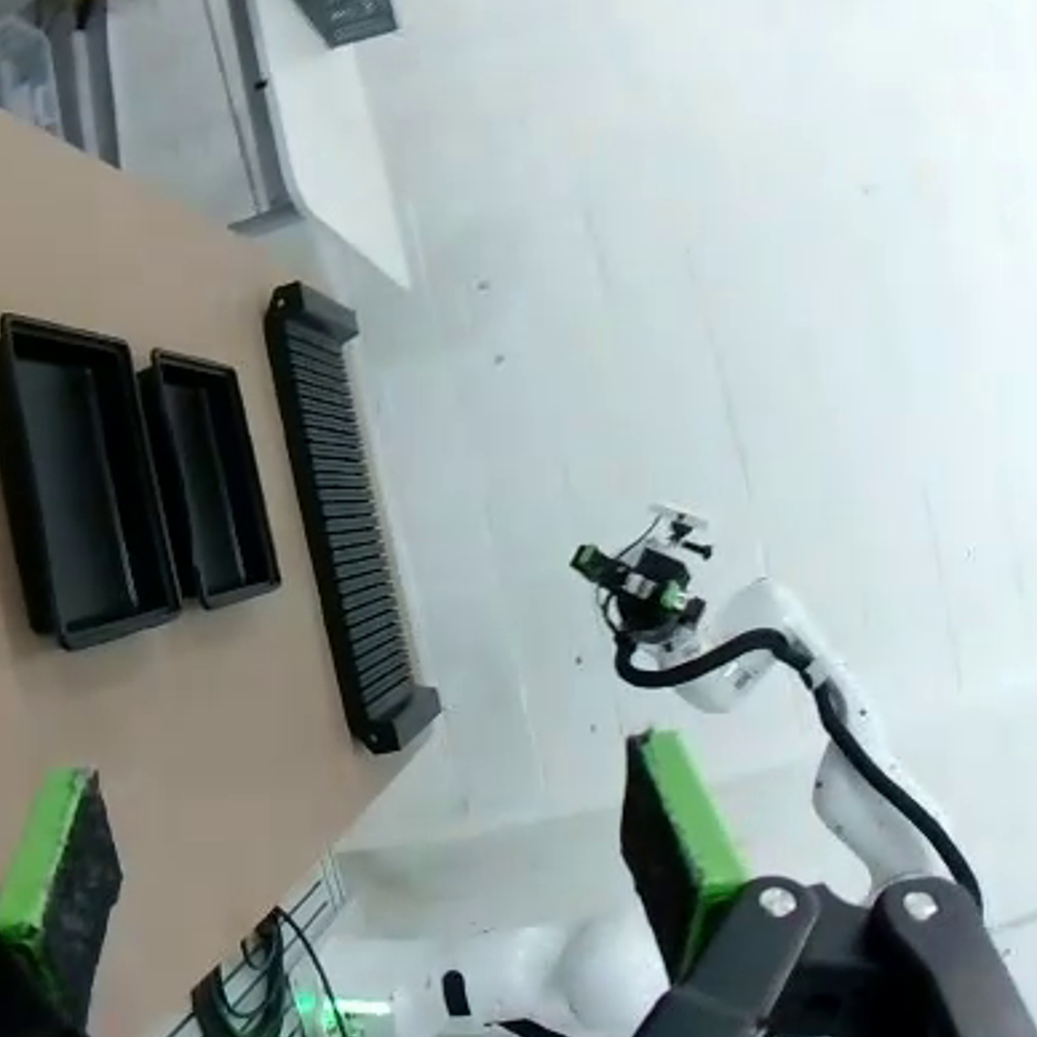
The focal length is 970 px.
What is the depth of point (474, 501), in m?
2.108
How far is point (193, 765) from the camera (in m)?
0.625
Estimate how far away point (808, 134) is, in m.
1.920
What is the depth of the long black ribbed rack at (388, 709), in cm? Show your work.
Real span ≈ 46.1 cm
Opposite edges: (300, 285), (400, 747)
Span in the image = sqrt((400 - 300)^2 + (747 - 285)^2) = 473 px
Depth = focal length * real span / span in the image = 970 * 46.1 / 473 = 94.5 cm
